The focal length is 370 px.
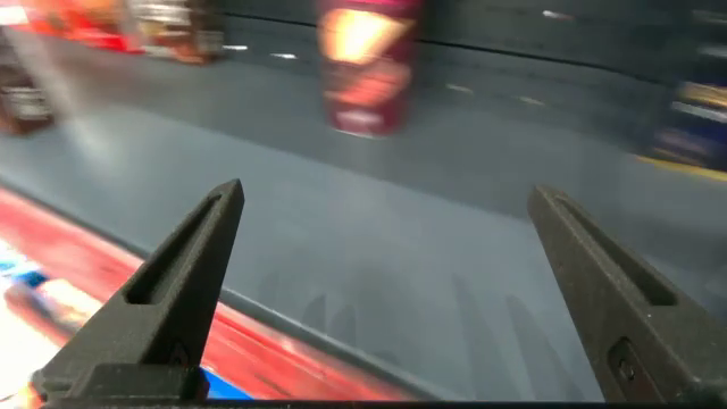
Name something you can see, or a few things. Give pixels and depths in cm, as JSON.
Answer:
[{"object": "standing can", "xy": [366, 63], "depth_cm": 31.9}]

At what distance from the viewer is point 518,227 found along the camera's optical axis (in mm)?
277

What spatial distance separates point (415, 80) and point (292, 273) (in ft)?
0.954

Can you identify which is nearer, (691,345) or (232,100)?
(691,345)

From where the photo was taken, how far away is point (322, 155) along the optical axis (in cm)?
34.0

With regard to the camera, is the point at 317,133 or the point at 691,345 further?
the point at 317,133

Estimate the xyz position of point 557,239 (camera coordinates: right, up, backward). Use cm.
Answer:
(5.5, -1.0, -10.5)

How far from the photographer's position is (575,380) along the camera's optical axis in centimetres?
19.1

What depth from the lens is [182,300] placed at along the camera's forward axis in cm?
7.9

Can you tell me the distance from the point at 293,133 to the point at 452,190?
0.163m

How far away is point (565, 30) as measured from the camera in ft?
1.127

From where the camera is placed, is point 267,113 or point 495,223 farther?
point 267,113

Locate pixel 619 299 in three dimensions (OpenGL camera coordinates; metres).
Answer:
(0.054, -0.021, -0.078)

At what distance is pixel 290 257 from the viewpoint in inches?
9.68

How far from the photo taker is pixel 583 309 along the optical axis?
9.3cm

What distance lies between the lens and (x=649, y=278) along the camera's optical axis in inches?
3.22

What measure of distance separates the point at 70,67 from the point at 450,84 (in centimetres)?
47.7

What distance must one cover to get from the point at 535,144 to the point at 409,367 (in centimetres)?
27.2
